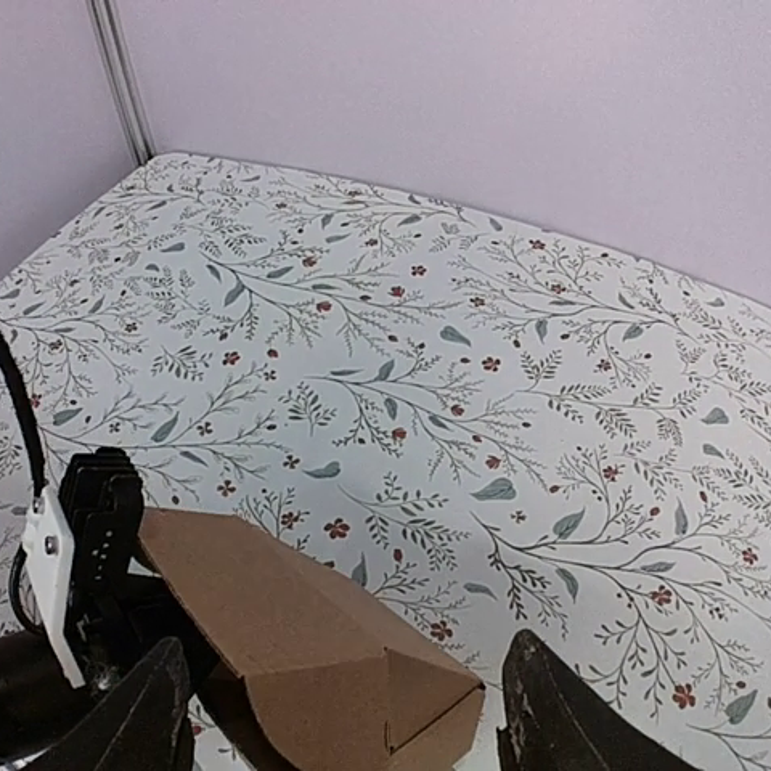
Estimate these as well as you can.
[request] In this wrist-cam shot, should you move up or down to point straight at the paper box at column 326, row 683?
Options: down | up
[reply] down
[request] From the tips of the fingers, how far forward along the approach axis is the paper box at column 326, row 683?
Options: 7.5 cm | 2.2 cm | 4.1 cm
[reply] 4.1 cm
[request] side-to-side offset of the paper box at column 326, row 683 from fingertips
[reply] left: 0.5 cm
